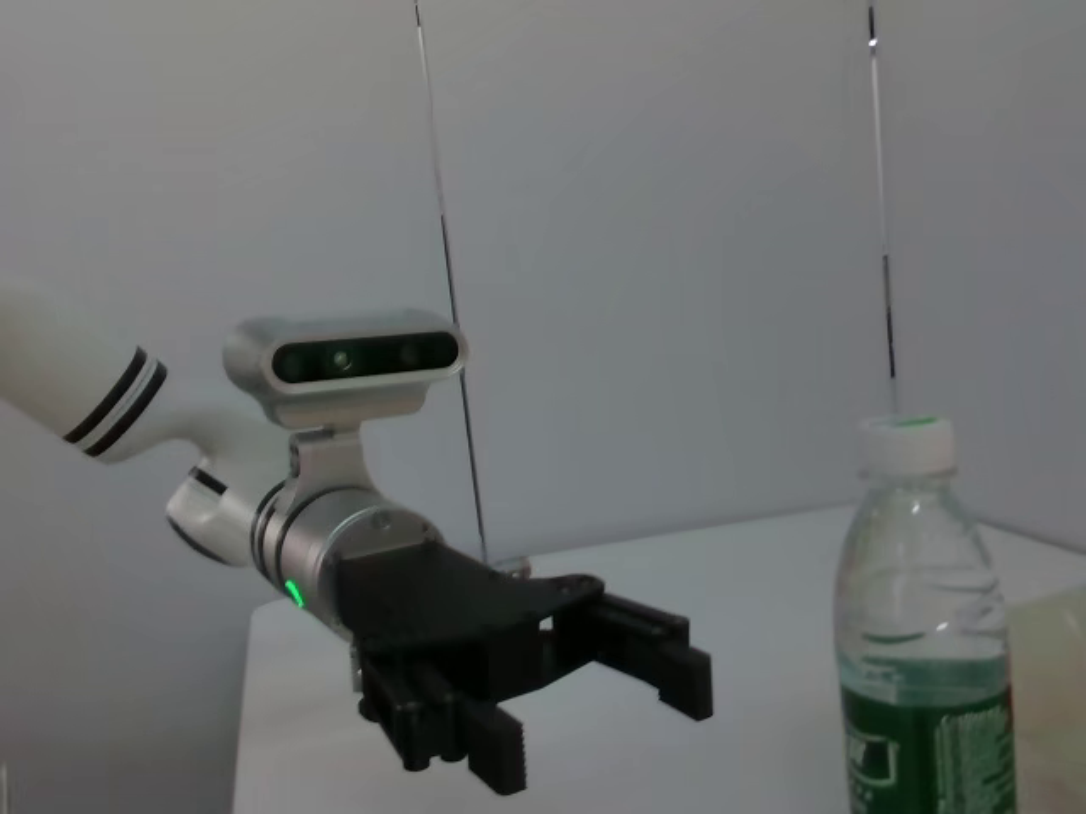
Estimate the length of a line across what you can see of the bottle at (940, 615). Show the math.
Physical size ≈ 5.9 cm
Edges: (834, 622), (1007, 612)
Size in pixels = √((1007 − 834)² + (622 − 612)²) = 173 px
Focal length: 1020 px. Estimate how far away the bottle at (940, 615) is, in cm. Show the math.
Distance = focal length × physical size ÷ size in pixels = 1020 × 5.9 ÷ 173 = 34.8 cm
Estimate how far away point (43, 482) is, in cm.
78.5
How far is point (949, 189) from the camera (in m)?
0.847
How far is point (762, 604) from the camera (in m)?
0.714
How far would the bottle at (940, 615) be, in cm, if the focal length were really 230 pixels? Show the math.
Distance = focal length × physical size ÷ size in pixels = 230 × 5.9 ÷ 173 = 7.8 cm
